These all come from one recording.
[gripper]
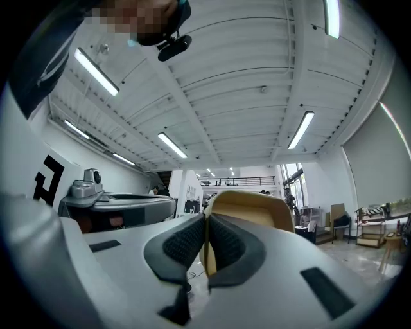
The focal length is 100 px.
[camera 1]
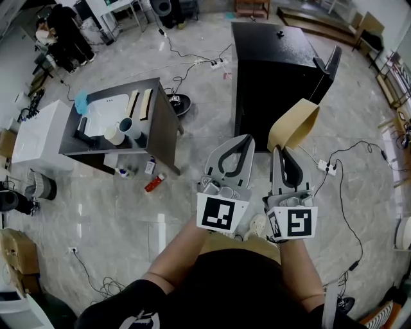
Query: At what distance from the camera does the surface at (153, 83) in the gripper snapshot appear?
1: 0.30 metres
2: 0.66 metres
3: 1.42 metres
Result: 3
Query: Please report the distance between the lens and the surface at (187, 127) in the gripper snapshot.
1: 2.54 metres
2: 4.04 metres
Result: 1
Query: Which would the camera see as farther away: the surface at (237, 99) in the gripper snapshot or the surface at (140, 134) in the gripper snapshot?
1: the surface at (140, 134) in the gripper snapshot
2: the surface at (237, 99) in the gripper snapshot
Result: 1
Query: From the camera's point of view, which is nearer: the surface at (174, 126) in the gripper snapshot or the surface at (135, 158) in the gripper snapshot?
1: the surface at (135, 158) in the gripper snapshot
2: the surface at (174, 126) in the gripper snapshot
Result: 2
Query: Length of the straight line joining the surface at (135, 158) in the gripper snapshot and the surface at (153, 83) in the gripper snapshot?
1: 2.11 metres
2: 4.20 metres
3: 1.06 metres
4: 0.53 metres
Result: 2
